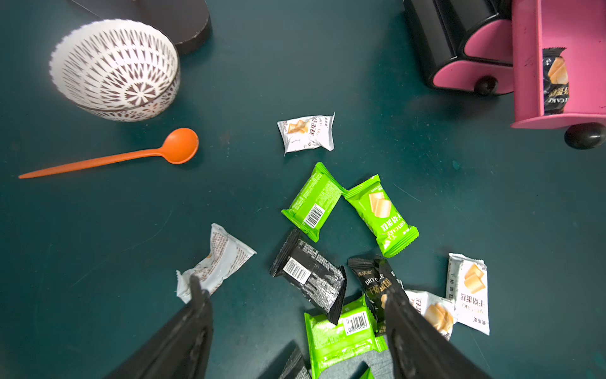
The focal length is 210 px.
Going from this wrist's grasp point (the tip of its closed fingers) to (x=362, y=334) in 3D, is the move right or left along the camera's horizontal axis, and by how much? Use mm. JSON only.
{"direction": "right", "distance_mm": 62}

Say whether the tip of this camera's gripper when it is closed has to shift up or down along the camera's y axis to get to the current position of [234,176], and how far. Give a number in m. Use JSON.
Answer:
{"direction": "up", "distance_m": 0.058}

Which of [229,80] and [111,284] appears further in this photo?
[229,80]

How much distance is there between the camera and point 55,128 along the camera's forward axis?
0.239 m

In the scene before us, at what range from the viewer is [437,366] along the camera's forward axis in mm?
64

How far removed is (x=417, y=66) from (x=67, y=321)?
21.91 inches

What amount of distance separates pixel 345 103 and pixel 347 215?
6.39 inches

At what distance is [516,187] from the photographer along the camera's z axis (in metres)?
0.332

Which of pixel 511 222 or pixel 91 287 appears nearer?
pixel 91 287

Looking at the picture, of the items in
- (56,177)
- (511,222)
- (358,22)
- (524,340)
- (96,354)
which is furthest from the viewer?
(358,22)

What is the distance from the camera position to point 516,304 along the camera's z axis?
0.886 feet

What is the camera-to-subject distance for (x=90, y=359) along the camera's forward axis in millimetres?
184

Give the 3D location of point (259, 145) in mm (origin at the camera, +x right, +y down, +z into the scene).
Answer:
(-52, -46, 277)

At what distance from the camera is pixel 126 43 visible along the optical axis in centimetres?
23.7

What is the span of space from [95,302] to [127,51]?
0.807 feet

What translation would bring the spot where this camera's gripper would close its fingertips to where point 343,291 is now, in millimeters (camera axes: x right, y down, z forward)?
(44, 52, 121)

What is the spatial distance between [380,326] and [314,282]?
0.080 m

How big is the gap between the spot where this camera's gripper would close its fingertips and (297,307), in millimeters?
151

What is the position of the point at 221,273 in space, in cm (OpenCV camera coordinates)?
(-7.1, 7.6, 19.2)

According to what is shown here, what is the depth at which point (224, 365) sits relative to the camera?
0.654ft

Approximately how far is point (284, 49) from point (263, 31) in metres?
0.046

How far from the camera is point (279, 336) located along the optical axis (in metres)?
0.215

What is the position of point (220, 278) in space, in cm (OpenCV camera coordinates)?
(-7.1, 8.0, 19.1)

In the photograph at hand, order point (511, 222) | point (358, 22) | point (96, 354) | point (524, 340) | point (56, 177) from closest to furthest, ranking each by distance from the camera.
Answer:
point (96, 354), point (56, 177), point (524, 340), point (511, 222), point (358, 22)

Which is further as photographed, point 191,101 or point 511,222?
point 511,222

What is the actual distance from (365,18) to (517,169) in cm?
35.8

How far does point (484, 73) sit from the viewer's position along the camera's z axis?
339 mm
